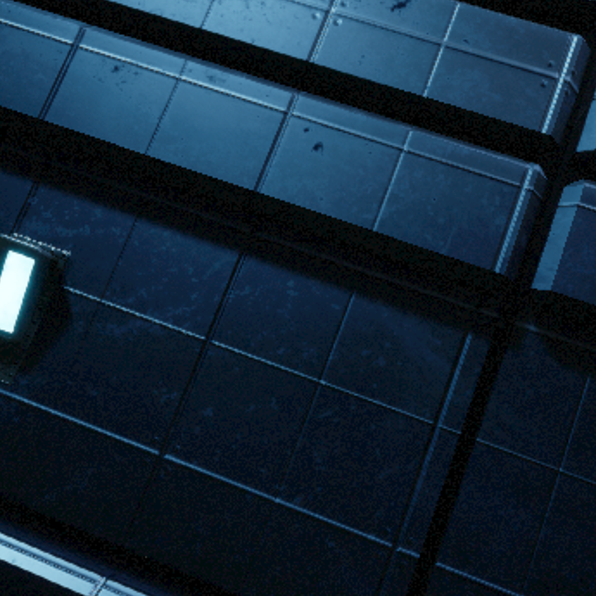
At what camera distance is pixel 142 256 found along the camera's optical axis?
145 inches

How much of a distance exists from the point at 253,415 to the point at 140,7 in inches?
109

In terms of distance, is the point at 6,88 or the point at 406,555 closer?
the point at 406,555

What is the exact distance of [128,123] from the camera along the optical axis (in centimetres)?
366

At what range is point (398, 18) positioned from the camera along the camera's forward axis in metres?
3.61

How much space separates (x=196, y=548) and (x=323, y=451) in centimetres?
95

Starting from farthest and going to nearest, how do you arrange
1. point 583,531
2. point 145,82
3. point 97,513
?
point 145,82
point 97,513
point 583,531

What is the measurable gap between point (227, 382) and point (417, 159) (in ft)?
5.89

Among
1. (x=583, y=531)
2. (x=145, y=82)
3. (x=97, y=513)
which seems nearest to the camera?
(x=583, y=531)

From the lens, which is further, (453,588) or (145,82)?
(145,82)

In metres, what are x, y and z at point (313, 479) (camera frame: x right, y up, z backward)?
(0.10, -1.09, -3.24)

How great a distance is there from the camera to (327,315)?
3.45 metres

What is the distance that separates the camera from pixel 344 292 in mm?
3471

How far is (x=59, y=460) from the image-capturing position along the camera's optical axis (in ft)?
11.3

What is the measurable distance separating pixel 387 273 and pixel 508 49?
5.20ft

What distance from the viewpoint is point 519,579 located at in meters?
2.98

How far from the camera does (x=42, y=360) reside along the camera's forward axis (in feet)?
11.8

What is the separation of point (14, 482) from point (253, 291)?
73.8 inches

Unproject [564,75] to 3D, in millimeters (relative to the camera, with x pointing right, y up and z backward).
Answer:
(1645, 1362, -3390)

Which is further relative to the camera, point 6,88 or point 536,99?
point 6,88

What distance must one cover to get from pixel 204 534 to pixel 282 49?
10.0 feet

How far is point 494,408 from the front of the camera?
3202mm

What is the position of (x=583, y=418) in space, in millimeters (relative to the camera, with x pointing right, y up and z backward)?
(1695, -720, -3128)
